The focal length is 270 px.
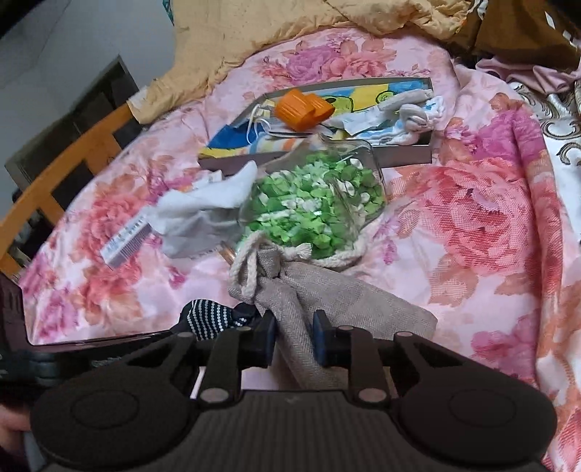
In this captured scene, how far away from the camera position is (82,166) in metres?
0.536

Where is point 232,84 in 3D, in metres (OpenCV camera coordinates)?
(-0.154, -0.421, 0.570)

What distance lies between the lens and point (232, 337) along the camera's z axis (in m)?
0.088

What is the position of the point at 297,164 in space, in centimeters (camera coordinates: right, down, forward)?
(0.4, -9.1, 27.0)

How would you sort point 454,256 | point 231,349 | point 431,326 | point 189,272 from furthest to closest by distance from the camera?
point 189,272, point 454,256, point 431,326, point 231,349

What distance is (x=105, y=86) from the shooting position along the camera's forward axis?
125.2cm

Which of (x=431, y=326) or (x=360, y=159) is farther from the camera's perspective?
(x=360, y=159)

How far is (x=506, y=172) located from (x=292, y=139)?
0.249 metres

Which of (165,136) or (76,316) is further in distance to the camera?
(165,136)

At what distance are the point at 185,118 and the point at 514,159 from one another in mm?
642

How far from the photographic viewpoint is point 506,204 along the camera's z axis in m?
0.166

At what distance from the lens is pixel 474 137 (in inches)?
9.28

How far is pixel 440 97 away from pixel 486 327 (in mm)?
252

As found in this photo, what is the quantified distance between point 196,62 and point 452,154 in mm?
899

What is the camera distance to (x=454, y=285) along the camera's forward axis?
0.173 meters

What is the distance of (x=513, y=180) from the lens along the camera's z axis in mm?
178

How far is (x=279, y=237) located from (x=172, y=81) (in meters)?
0.835

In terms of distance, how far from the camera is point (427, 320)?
0.137 m

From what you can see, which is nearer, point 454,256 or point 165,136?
point 454,256

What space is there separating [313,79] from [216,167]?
1.052 ft

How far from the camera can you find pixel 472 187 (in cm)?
18.5

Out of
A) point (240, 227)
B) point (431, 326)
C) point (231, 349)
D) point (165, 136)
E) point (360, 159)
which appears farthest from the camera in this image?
point (165, 136)

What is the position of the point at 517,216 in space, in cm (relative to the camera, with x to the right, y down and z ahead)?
(18.1, -2.9, 16.1)
